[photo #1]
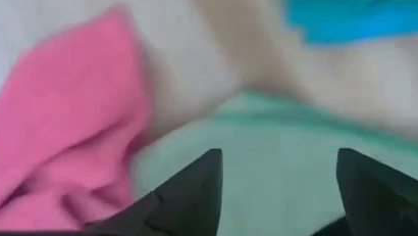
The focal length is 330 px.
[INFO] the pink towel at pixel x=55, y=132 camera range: 23.1 centimeters
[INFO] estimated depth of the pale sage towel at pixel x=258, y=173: 23.4 centimeters
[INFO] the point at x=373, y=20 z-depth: 18.8 centimeters
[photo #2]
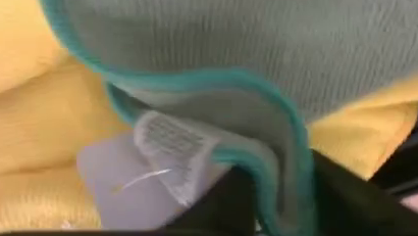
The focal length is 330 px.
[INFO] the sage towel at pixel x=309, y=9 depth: 8.1 centimeters
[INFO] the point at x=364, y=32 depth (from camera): 8.4 centimeters
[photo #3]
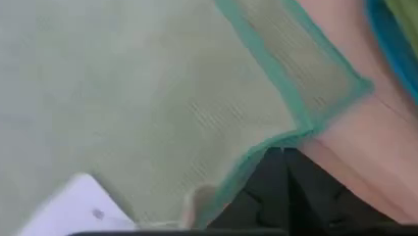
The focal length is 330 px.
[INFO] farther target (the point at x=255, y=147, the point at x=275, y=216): the point at x=255, y=147
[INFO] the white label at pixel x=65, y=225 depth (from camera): 15.1 centimeters
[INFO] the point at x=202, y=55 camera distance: 15.1 centimeters
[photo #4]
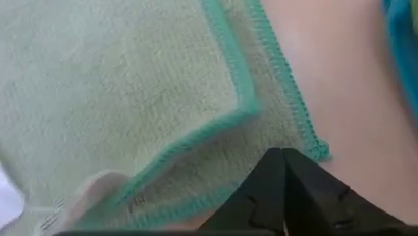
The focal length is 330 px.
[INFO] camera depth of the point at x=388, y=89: 11.0 centimeters
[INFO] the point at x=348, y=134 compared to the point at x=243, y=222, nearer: the point at x=243, y=222
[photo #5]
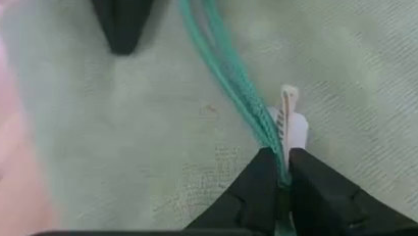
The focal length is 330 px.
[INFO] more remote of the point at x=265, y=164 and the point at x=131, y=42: the point at x=131, y=42
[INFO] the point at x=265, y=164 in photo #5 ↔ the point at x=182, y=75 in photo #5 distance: 7.8 centimeters
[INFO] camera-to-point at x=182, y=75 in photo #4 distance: 12.0 centimeters
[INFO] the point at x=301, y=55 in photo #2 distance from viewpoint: 8.8 centimeters
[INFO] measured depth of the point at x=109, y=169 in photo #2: 11.5 centimeters
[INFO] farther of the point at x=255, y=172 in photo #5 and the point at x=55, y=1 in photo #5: the point at x=55, y=1 in photo #5
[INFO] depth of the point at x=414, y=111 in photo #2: 11.5 centimeters
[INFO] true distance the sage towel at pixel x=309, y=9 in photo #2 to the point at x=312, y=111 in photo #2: 3.1 centimeters
